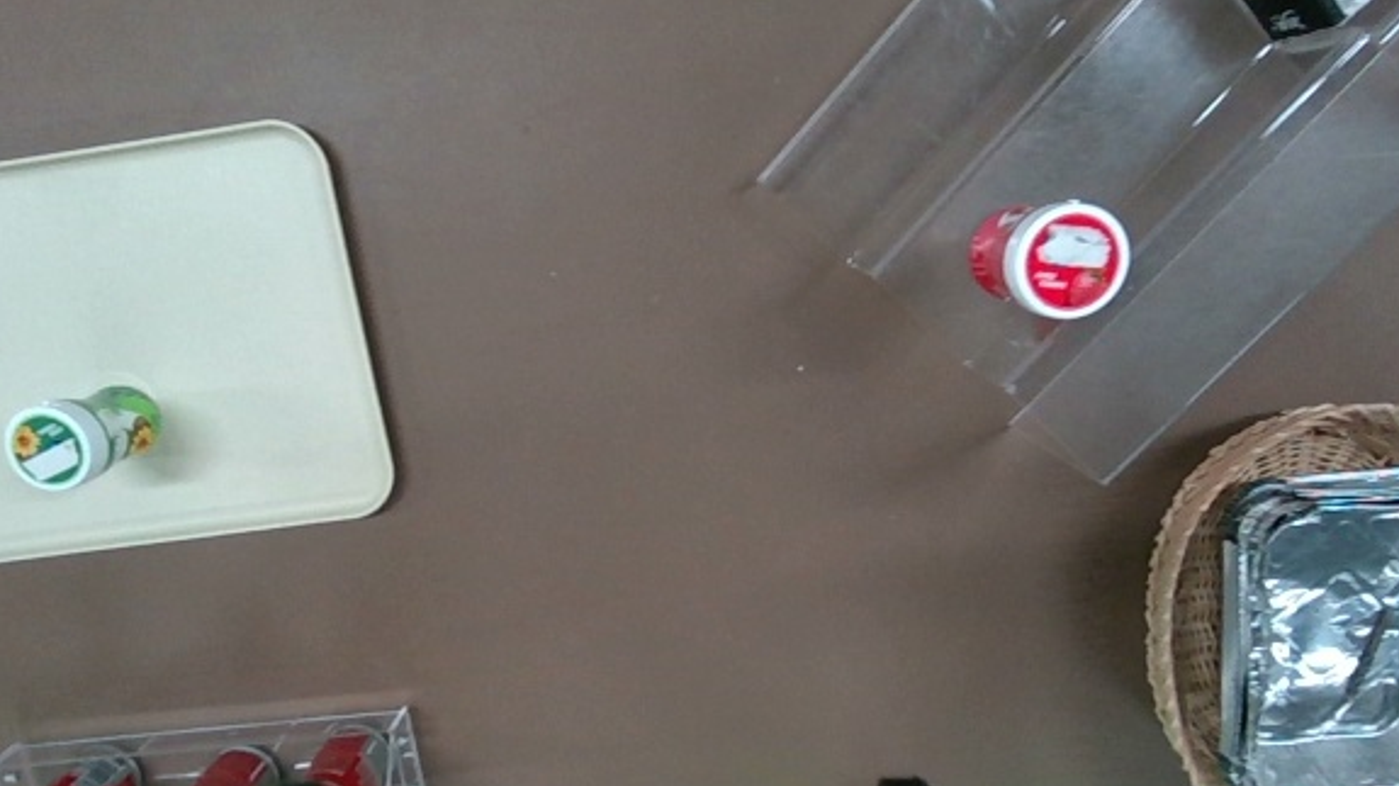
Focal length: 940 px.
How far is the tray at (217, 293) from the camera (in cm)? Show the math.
Real size ≈ 27.0 cm
Edges: (93, 149), (141, 543)
Apparent size = √((141 - 93)² + (543 - 149)²) = 397 px
Depth = focal length × real size / apparent size = 940 × 27.0 / 397 = 63.9 cm
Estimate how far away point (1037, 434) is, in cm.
63.5
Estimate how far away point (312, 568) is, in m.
0.677
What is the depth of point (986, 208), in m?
0.599
